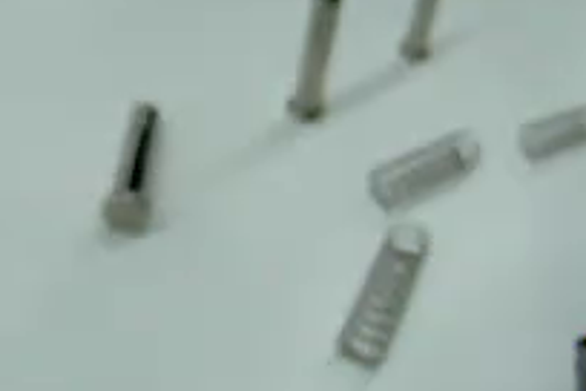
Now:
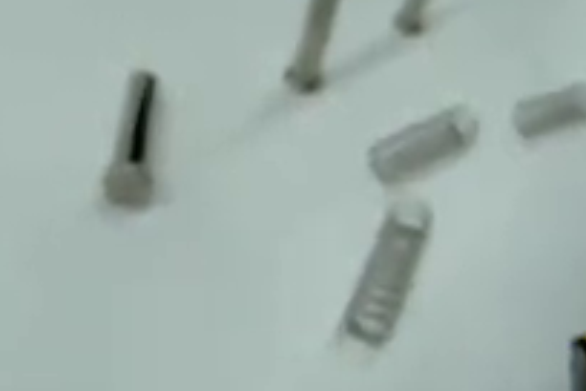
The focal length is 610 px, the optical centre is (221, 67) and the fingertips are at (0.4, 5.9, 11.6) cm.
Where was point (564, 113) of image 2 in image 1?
[572, 134]
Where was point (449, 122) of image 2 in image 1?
[451, 146]
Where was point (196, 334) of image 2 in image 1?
[191, 356]
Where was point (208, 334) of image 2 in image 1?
[202, 357]
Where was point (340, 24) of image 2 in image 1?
[339, 52]
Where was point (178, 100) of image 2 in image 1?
[179, 131]
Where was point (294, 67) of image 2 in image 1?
[296, 97]
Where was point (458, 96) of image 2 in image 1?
[461, 121]
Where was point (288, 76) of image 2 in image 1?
[290, 105]
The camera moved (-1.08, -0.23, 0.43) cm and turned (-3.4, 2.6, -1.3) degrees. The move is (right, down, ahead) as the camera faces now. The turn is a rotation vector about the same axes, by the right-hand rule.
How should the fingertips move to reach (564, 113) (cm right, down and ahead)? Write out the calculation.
Same point in image 1: (572, 134)
Lens distortion: large, but it has little effect on this depth
Corrected for the turn = (572, 134) rotated by (3.4, -2.6, 1.3) degrees = (533, 104)
Disparity in x = 533 - 564 = -31 px
Pixels from centre = 533 - 221 = 312 px
Depth = (focal length * move right - pixels from centre * move ahead) / disparity = (610 * (-1.08) - 312 * 0.43) / (-31) = (-658.8 - 134.16) / (-31) = -792.96 / (-31) = 25.6 cm
Right of the camera ~ 16.2 cm
Down from the camera ~ 2.2 cm
From the fingertips = (right, down, depth) - fingertips = (16.2, 2.2, 25.6) - (0.4, 5.9, 11.6) = (15.8, -3.7, 14.0) cm
If I closed now, would that point be between the fingertips? no
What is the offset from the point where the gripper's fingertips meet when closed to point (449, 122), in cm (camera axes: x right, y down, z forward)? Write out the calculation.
Same point in image 1: (451, 146)
Lens distortion: large, but it has little effect on this depth
Corrected for the turn = (451, 146) rotated by (3.4, -2.6, 1.3) degrees = (417, 113)
Disparity in x = 417 - 449 = -32 px
Pixels from centre = 417 - 221 = 196 px
Depth = (focal length * move right - pixels from centre * move ahead) / disparity = (610 * (-1.08) - 196 * 0.43) / (-32) = (-658.8 - 84.28) / (-32) = -743.08 / (-32) = 23.2 cm
Right of the camera ~ 9.1 cm
Down from the camera ~ 2.2 cm
From the fingertips = (right, down, depth) - fingertips = (9.1, 2.2, 23.2) - (0.4, 5.9, 11.6) = (8.7, -3.7, 11.6) cm
If I closed now, would that point be between the fingertips? no
